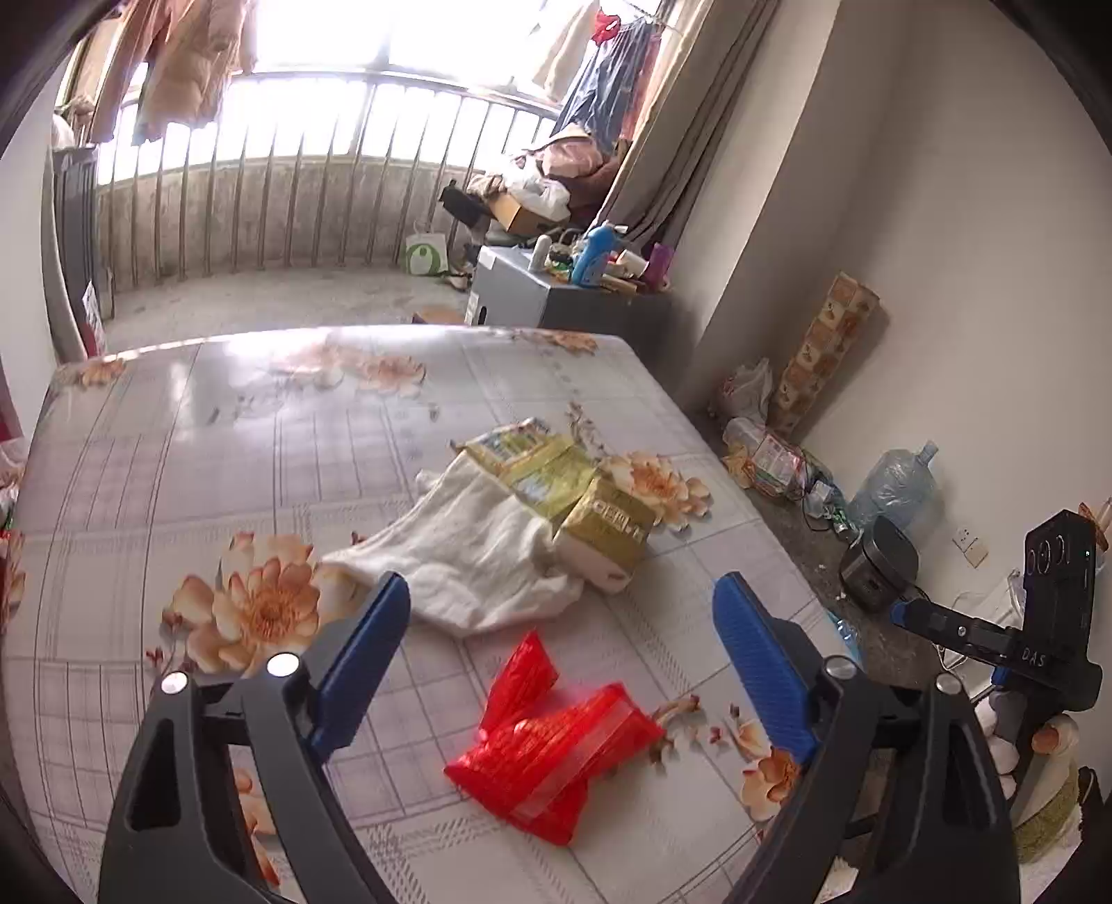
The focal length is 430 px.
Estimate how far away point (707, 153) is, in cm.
114.9
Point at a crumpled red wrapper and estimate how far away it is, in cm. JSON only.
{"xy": [557, 745], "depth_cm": 16.6}
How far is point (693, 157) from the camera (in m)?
1.168
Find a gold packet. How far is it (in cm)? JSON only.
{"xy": [607, 522], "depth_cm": 27.5}
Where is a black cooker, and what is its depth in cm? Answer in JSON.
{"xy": [878, 564], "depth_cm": 96.5}
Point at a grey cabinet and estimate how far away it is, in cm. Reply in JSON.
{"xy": [557, 300], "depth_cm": 102.8}
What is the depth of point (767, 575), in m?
0.331
